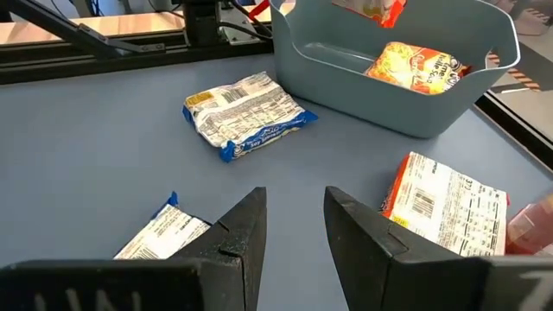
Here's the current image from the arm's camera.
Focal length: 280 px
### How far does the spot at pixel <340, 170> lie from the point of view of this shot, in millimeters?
Along the camera's viewing axis, the spot at pixel <340, 170> is 320 millimeters out.

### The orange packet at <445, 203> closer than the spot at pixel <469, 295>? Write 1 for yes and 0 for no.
0

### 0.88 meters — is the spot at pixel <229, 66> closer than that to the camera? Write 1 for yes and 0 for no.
1

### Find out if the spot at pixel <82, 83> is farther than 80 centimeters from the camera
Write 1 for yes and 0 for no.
0

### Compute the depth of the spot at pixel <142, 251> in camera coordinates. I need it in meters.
Seen from the camera, the spot at pixel <142, 251> lies at a depth of 0.216 meters.

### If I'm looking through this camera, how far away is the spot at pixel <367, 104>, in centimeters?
From where the picture was taken, the spot at pixel <367, 104> is about 34.3 centimeters away.

